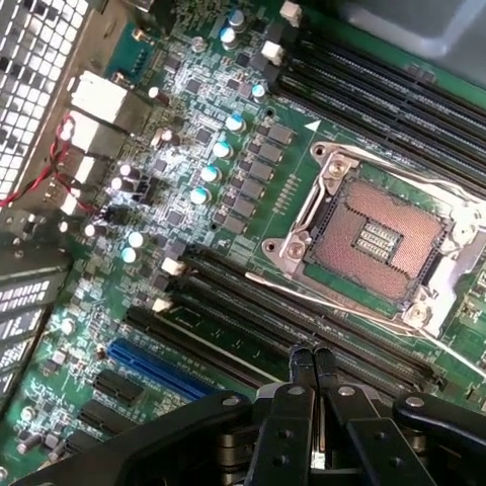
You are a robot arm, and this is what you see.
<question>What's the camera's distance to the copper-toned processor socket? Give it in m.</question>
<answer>Approx. 0.203 meters</answer>
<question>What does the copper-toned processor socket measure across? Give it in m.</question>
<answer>Approx. 0.056 meters</answer>
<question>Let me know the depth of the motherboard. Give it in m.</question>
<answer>Approx. 0.212 meters</answer>
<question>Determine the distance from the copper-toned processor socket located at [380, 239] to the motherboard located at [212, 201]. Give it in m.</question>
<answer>Approx. 0.090 meters</answer>
